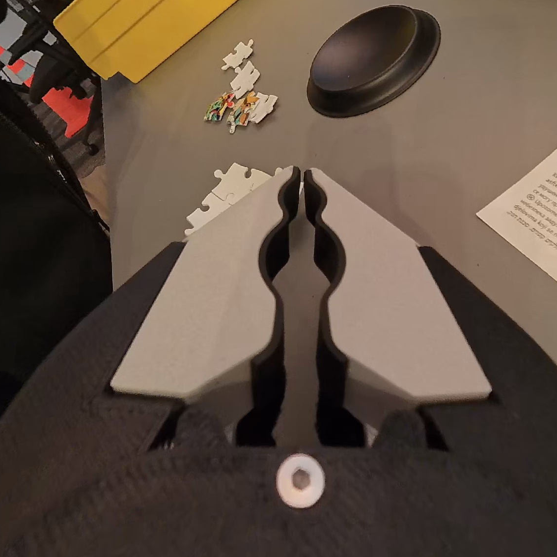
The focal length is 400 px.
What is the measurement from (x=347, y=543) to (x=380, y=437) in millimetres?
15

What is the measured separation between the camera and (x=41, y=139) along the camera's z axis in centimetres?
32.4

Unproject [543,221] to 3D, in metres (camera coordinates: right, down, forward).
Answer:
(0.100, -0.022, 0.142)

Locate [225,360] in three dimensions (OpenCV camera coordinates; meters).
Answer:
(-0.009, 0.013, 0.072)

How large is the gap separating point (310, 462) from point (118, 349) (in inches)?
1.53

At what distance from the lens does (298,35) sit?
294 millimetres

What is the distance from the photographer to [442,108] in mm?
187

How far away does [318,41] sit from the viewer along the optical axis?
0.902ft

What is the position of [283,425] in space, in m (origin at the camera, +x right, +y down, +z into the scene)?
(0.003, 0.058, 0.176)

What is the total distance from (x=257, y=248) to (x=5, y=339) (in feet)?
0.69

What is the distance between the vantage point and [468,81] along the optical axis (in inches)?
7.22

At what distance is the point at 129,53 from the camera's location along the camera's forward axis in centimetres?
41.6

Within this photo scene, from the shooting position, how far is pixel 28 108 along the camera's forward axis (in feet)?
1.04

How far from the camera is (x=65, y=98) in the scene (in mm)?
2477

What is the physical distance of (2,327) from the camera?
0.24 meters
